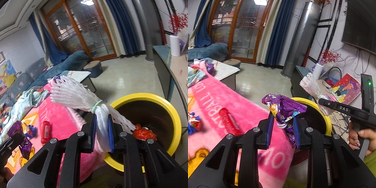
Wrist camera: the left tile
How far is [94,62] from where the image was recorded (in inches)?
65.18

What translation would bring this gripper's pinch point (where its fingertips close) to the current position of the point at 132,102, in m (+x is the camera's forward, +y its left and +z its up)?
(0.184, -0.132, 0.006)

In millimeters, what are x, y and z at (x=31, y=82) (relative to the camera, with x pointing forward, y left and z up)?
(2253, 1976, 340)

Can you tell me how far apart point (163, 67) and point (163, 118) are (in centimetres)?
56.9

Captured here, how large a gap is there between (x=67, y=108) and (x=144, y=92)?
913 mm

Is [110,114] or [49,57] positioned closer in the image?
[110,114]

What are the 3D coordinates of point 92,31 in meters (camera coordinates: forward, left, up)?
(1.916, 0.092, 1.620)

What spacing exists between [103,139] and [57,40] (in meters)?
3.016

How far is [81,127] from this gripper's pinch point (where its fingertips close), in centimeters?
14.5

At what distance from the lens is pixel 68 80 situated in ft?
0.428

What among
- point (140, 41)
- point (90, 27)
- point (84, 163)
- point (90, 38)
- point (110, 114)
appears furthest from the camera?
point (90, 38)

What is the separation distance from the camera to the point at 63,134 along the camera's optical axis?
25.0cm

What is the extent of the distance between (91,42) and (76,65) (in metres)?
0.875

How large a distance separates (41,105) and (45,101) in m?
0.042

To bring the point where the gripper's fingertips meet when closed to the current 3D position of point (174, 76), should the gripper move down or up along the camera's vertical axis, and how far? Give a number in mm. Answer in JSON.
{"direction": "up", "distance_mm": 144}

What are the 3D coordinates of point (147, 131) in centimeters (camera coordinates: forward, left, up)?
(32.4, -23.8, -17.0)

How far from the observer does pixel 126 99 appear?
0.313 metres

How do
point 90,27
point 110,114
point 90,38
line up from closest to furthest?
point 110,114
point 90,27
point 90,38

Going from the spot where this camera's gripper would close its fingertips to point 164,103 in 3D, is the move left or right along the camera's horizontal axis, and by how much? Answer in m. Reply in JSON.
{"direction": "right", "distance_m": 0.218}

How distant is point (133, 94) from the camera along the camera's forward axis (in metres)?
0.309

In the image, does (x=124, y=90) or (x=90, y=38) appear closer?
(x=124, y=90)

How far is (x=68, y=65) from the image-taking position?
5.596 feet

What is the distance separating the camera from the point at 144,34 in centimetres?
108.2

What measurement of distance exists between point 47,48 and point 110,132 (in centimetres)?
279.0

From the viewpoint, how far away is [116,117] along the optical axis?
0.416 feet

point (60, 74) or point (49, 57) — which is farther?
point (49, 57)

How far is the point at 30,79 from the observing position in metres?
2.248
